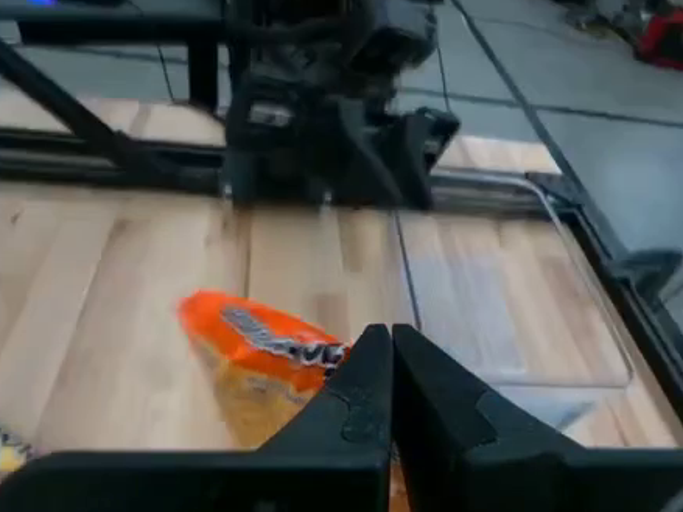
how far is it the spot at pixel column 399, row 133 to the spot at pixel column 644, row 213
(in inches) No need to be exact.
~89 inches.

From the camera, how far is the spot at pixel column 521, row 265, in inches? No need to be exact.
~22 inches.

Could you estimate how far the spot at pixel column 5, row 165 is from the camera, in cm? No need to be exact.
~52 centimetres.

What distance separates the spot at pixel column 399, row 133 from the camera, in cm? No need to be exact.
~36 centimetres.

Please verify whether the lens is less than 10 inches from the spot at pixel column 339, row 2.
No.

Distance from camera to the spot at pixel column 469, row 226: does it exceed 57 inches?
No.

